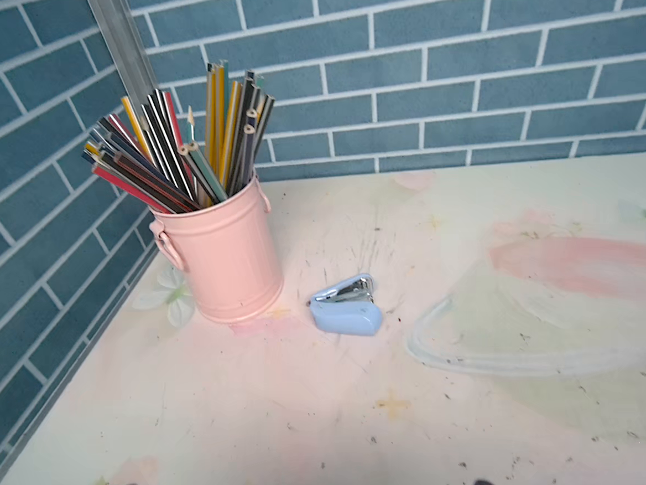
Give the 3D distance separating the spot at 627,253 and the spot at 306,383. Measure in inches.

12.2 in

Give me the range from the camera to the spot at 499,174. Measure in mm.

485 mm

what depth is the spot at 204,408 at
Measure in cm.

28.3 cm

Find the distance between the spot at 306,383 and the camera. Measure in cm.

28.8 cm

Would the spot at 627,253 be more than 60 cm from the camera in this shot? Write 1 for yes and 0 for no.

0

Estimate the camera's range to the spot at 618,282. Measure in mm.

327 mm

